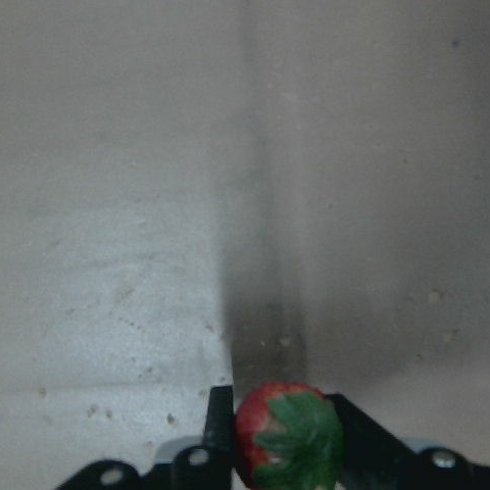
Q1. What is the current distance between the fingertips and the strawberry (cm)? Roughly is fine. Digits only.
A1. 4

